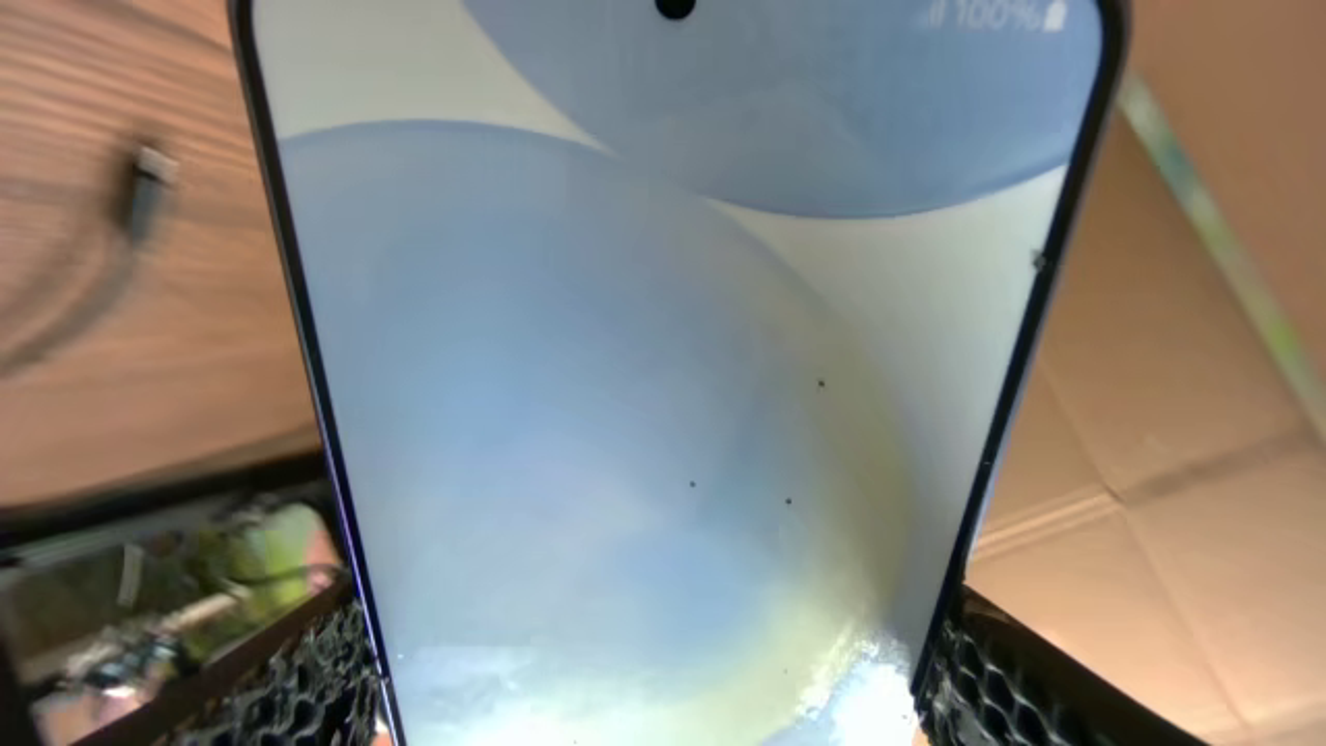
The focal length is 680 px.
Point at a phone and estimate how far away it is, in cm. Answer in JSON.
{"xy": [664, 415], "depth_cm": 7.2}
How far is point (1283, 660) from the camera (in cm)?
80.5
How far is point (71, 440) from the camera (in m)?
0.312
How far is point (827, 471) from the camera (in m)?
0.075
